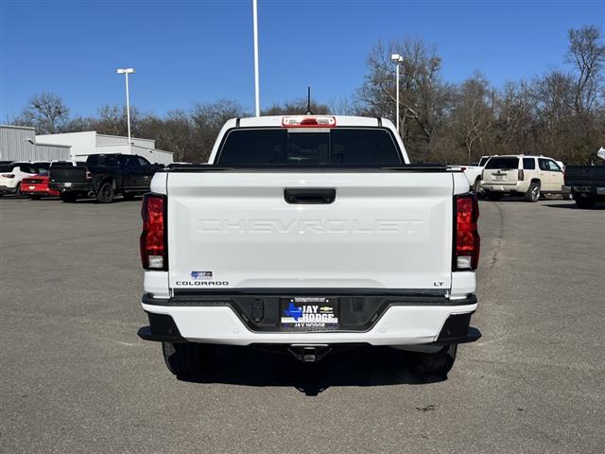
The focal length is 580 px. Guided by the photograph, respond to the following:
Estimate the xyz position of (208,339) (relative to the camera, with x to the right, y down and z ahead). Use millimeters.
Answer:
(-590, 702, 3621)

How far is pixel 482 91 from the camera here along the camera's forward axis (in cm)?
5325

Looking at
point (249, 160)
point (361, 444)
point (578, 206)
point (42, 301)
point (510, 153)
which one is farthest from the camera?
point (510, 153)

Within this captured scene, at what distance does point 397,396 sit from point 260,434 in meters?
1.13

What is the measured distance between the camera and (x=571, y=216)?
18.6 meters

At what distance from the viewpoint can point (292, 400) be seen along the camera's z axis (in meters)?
4.12

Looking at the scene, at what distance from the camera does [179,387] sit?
437 centimetres

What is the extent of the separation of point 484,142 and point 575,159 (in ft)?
52.9

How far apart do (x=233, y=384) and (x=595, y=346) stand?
3345 mm

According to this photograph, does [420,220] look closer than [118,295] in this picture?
Yes

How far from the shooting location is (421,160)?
5378 cm

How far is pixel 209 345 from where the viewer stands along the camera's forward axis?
4.62 m

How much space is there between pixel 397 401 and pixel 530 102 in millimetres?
54791

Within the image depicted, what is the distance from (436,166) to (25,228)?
1486 centimetres

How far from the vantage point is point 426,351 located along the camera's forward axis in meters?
3.87

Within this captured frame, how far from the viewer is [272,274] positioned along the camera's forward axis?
3.60 meters

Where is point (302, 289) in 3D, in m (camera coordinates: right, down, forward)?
(0.00, 0.39, 3.61)

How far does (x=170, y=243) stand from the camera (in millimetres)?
3586

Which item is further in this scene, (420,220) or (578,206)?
(578,206)

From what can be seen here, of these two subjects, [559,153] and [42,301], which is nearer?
[42,301]

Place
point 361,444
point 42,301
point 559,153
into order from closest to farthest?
point 361,444, point 42,301, point 559,153

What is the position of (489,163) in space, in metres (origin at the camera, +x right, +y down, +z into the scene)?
(8.17, -2.79, 25.28)

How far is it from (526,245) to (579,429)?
902cm
